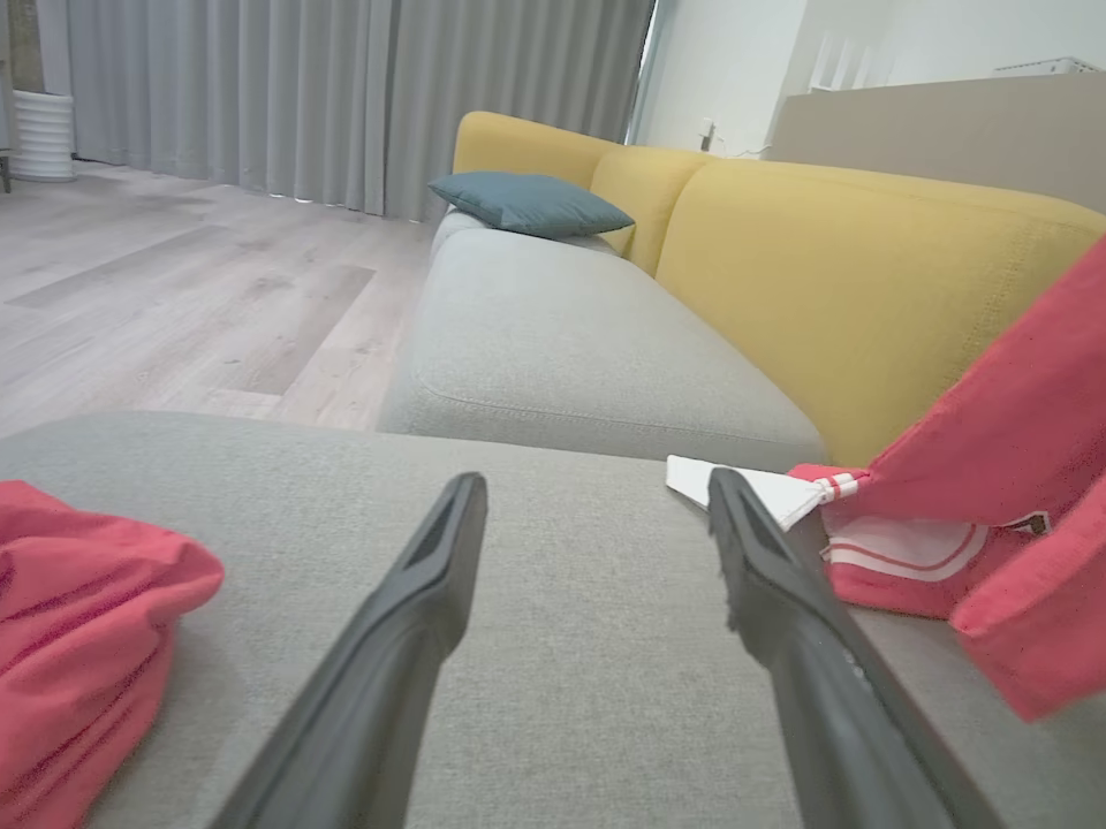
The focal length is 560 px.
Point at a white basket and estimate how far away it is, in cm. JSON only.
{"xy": [43, 111], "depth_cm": 223.3}
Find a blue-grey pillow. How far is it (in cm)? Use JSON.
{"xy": [533, 205], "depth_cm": 159.1}
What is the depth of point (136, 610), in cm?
17.3
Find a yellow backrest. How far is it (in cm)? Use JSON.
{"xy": [862, 272], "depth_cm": 78.0}
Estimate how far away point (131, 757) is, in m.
0.184
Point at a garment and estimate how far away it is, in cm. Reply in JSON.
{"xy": [27, 594], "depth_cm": 16.7}
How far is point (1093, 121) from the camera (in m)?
0.793
